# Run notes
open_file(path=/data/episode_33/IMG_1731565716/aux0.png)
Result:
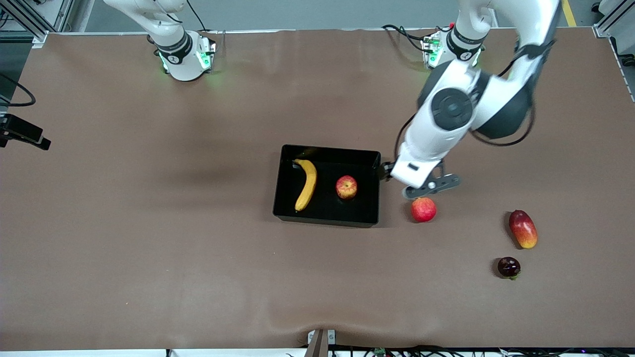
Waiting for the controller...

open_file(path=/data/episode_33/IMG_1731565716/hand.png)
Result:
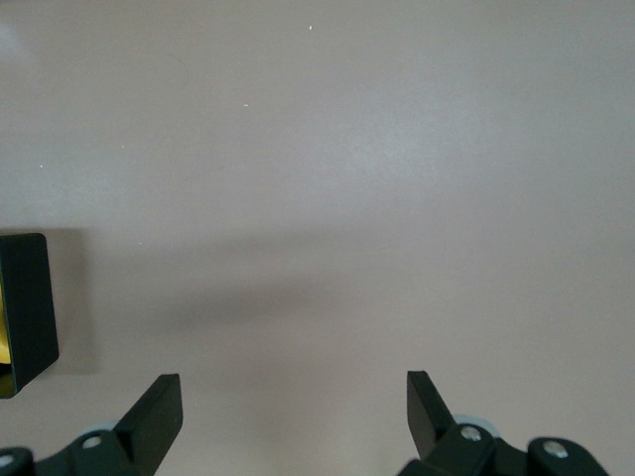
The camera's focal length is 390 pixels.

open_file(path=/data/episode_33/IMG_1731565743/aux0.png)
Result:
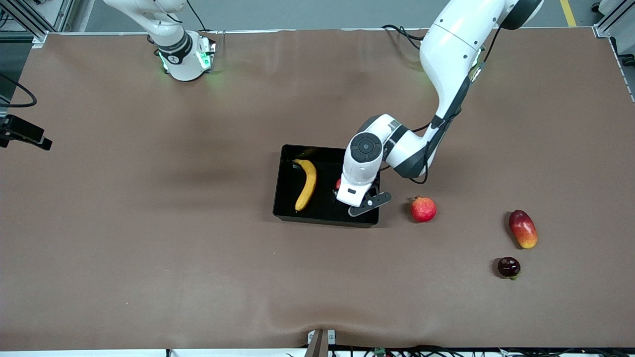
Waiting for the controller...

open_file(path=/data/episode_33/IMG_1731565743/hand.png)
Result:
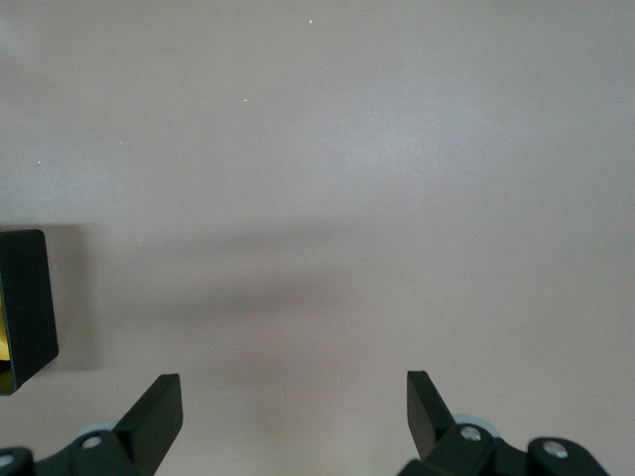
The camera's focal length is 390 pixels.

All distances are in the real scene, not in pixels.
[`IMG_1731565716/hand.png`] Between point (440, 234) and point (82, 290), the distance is 595 mm.
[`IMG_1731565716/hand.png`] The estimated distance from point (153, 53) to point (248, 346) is 487 mm.
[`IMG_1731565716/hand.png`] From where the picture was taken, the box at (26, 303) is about 583 mm away.
